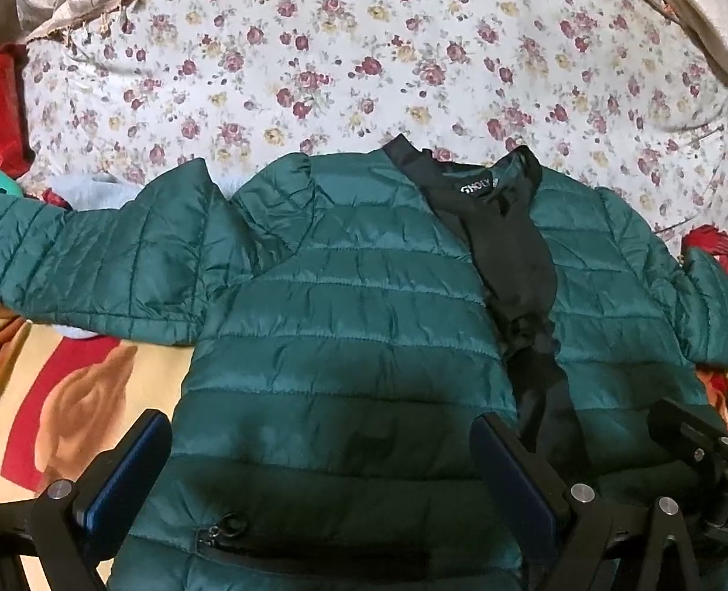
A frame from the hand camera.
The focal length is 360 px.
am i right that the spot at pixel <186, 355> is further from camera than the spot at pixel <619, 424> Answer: yep
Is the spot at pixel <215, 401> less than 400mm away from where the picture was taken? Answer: yep
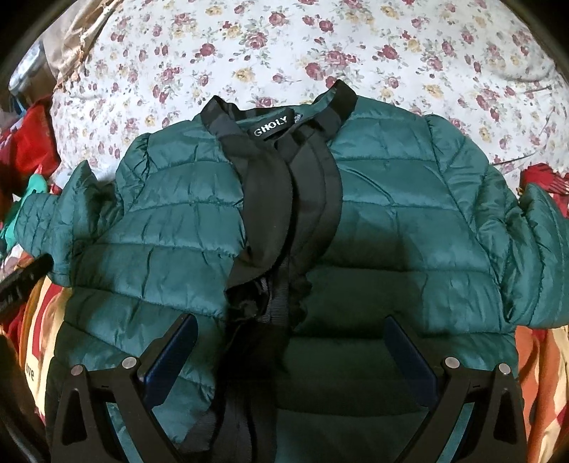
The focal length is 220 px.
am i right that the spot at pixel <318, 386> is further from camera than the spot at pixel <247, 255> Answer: nope
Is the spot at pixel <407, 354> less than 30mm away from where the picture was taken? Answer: nope
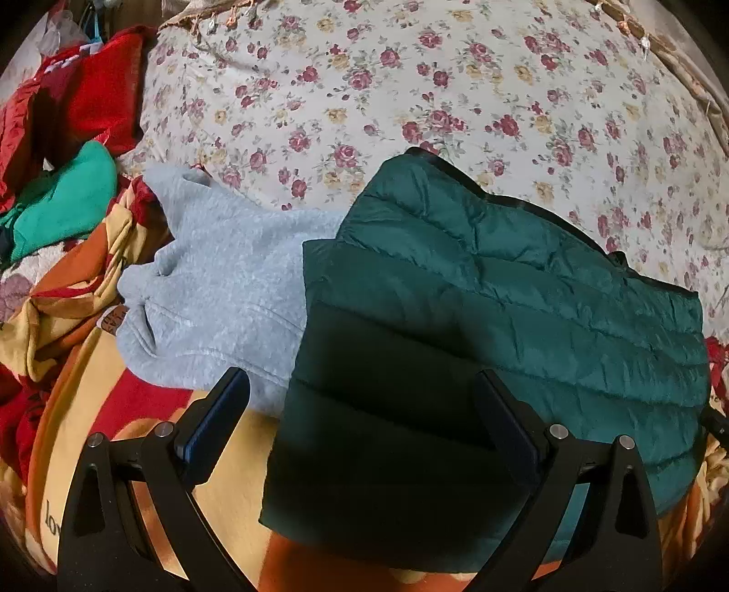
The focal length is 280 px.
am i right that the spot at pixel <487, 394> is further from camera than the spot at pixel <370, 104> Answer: nope
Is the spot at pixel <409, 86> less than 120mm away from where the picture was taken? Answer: nope
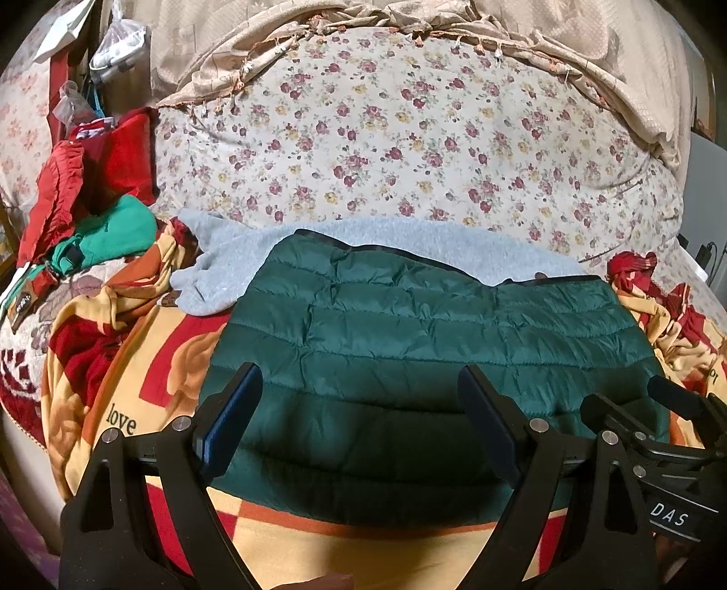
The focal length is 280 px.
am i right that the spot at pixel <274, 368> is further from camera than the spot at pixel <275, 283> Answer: nope
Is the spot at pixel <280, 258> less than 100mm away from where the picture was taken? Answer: nope
